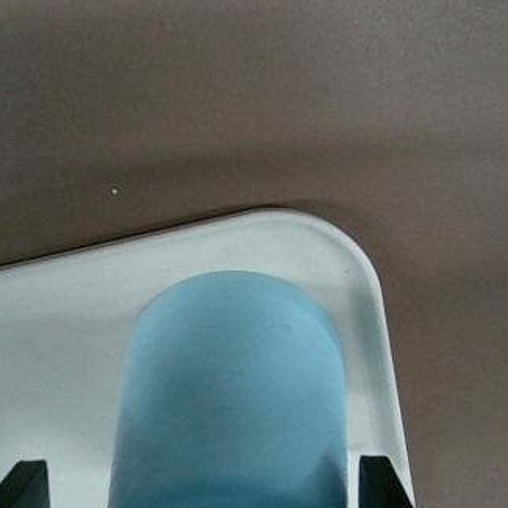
- How far the fingers are from the cup?
- 0.034 m
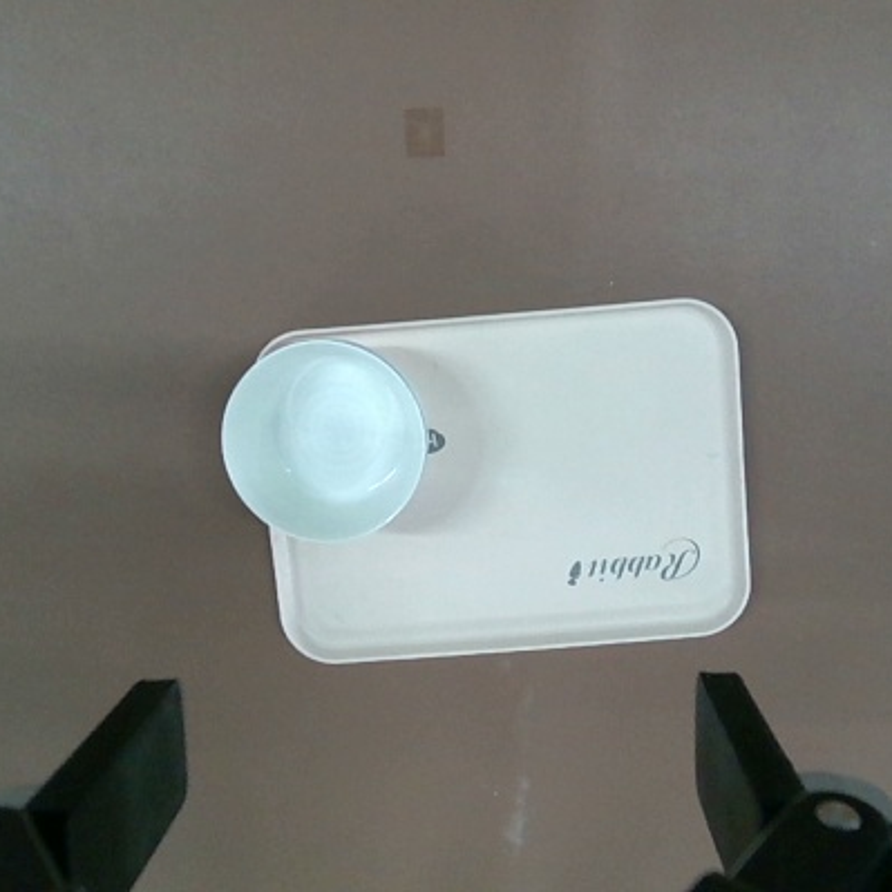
- How far the fingers are from the white cup?
- 0.395 m
